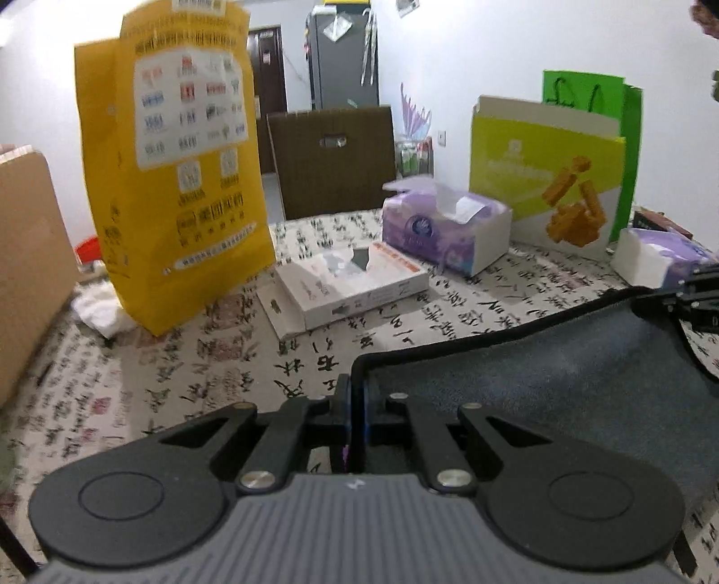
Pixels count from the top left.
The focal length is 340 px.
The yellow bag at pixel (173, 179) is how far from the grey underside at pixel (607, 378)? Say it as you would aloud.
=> three hundred seventy-nine millimetres
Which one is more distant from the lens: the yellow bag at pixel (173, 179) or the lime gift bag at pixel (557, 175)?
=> the lime gift bag
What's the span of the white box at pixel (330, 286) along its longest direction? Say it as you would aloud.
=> one hundred fifty-seven millimetres
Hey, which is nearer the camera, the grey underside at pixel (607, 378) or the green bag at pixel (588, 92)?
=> the grey underside
